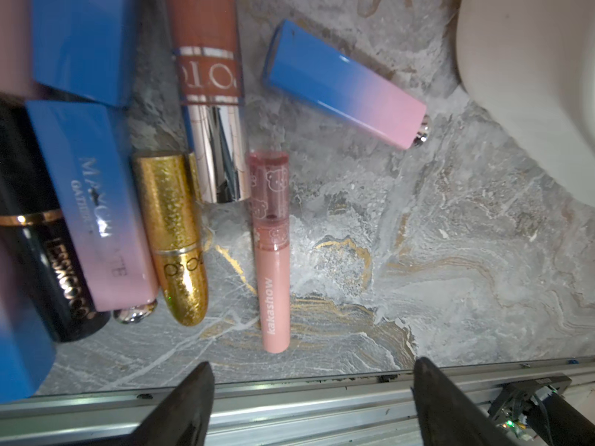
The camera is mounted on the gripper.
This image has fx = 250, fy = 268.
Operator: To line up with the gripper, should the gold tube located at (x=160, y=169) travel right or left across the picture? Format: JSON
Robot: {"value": "right"}
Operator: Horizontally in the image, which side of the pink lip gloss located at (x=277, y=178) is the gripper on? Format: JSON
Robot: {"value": "right"}
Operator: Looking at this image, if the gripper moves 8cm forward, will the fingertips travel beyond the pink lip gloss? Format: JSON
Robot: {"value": true}
